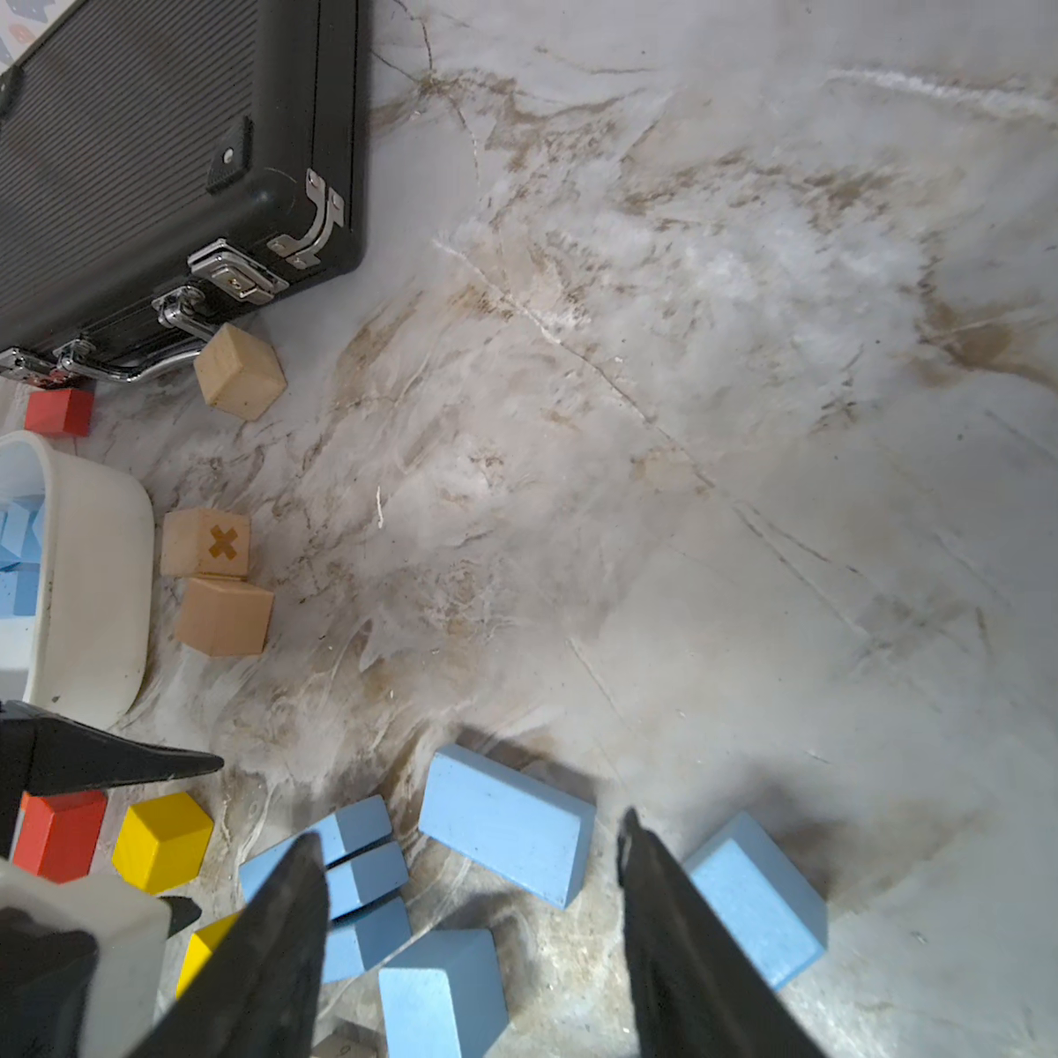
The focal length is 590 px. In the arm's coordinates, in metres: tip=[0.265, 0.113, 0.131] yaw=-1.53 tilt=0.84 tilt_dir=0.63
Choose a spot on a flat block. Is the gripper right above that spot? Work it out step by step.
Flat block: pixel (507, 839)
Going straight down, the gripper lands at: (671, 758)
Gap right in the image: about -0.052 m
Gap up in the image: about -0.028 m
Image right, in the arm's axes = (cos(yaw), sin(yaw)) = (cos(-1.53), sin(-1.53)) = (0.041, -0.999)
Image up, in the arm's axes = (-sin(yaw), cos(yaw)) = (0.999, 0.041)
Move = gap right * image right + gap up * image up = -0.052 * (0.041, -0.999) + (-0.028) * (0.999, 0.041) = (-0.030, 0.051) m
Target = tip + move = (0.265, 0.113) + (-0.030, 0.051) = (0.235, 0.164) m
Distance to move = sqrt((-0.030)^2 + 0.051^2) = 0.059 m
Lined up (within 0.02 m)? 0.059 >= 0.02, so no
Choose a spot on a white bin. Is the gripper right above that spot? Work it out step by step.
White bin: pixel (99, 549)
Going straight down, the gripper lands at: (671, 758)
Gap right in the image: about -0.279 m
Gap up in the image: about 0.079 m
Image right, in the arm's axes = (cos(yaw), sin(yaw)) = (cos(-1.53), sin(-1.53)) = (0.041, -0.999)
Image up, in the arm's axes = (-sin(yaw), cos(yaw)) = (0.999, 0.041)
Move = gap right * image right + gap up * image up = -0.279 * (0.041, -0.999) + 0.079 * (0.999, 0.041) = (0.067, 0.282) m
Target = tip + move = (0.265, 0.113) + (0.067, 0.282) = (0.332, 0.395) m
Distance to move = sqrt(0.067^2 + 0.282^2) = 0.290 m
Lined up (within 0.02 m)? 0.290 >= 0.02, so no
